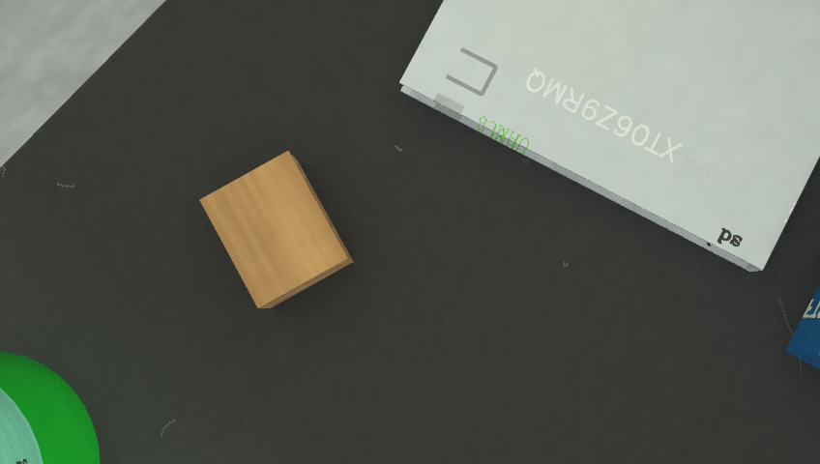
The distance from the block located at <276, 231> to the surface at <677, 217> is 4.9 inches.
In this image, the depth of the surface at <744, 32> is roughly 10.9 inches.
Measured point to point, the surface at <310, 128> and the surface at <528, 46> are 3.0 inches apart.
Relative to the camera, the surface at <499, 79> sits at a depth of 10.9 inches.
